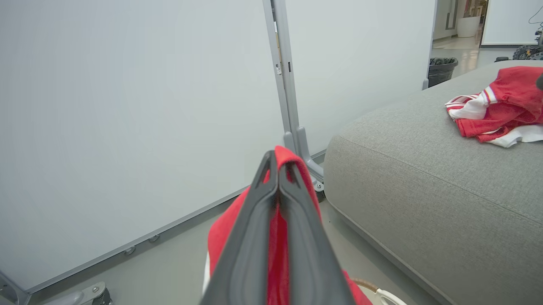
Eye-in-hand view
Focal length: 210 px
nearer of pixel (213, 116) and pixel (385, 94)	Pixel (213, 116)
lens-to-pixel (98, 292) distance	53.5 centimetres
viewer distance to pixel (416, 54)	109.8 centimetres
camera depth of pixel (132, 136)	57.9 centimetres
